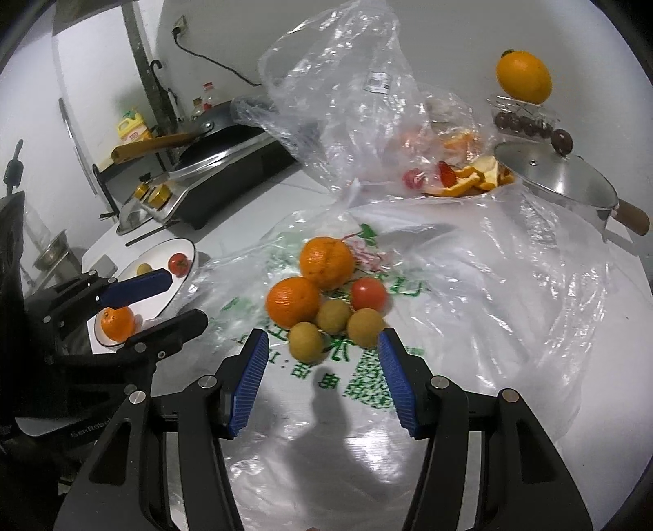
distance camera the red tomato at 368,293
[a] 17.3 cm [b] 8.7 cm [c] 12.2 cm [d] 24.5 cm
a
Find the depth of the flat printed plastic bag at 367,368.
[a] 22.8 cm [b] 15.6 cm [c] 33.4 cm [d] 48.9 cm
b
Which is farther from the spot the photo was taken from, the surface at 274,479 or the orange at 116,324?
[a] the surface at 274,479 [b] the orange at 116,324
b
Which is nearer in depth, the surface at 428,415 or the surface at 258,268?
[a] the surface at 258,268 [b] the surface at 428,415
b
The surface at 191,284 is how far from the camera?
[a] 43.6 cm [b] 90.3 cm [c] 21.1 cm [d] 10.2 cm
c
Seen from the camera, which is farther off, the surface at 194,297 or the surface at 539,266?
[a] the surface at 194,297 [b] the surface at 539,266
a
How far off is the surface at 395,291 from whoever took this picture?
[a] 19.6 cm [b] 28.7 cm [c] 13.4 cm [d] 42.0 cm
a
